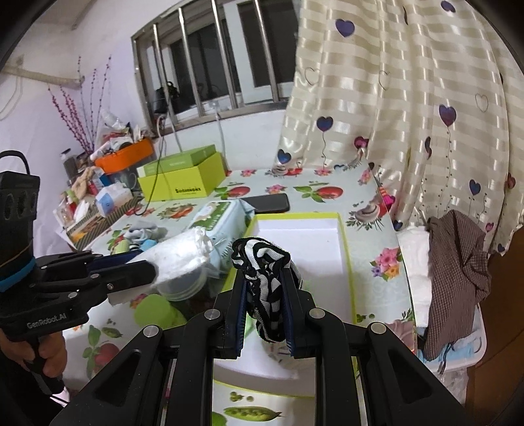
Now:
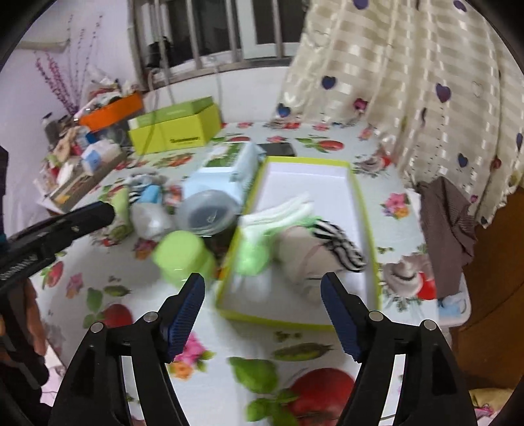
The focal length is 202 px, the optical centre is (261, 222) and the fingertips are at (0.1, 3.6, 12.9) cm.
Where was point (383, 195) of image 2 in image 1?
[375, 250]
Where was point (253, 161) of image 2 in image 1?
[237, 221]
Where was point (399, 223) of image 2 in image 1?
[387, 284]
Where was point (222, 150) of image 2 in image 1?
[208, 210]
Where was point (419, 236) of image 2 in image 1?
[406, 299]
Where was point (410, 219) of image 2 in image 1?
[399, 279]
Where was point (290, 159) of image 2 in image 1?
[278, 215]
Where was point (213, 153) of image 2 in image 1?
[200, 213]
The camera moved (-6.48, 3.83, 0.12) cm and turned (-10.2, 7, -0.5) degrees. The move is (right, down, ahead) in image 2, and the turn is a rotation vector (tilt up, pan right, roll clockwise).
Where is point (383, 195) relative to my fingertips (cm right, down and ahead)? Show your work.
In image 1: (375, 250)
Lens distortion: too large to triangulate
Depth ≈ 28.6 cm
Right of the camera ≈ 20.1 cm
Down from the camera ≈ -4.5 cm
From the fingertips = (right, down, depth) - fingertips = (20.1, -4.5, 28.6) - (0.1, 3.6, 12.9) = (20.0, -8.1, 15.7) cm
Between the fingers? no
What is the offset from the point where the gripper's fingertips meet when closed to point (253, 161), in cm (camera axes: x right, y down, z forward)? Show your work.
In image 1: (237, 221)
Lens distortion: small
Without the rotation = (237, 221) rotated by (10.2, -7, 0.5) degrees = (211, 184)
Disparity in x = 211 - 253 = -42 px
Pixels from centre = 211 - 261 = -50 px
Depth = (focal length * move right - pixels from centre * move ahead) / disparity = (202 * (-6.48) - (-50) * 0.12) / (-42) = (-1308.96 - (-6)) / (-42) = -1302.96 / (-42) = 31.0 cm
Right of the camera ≈ -1.3 cm
Down from the camera ≈ -9.8 cm
From the fingertips = (right, down, depth) - fingertips = (-1.3, -9.8, 31.0) - (0.1, 3.6, 12.9) = (-1.4, -13.4, 18.1) cm
Between the fingers? no
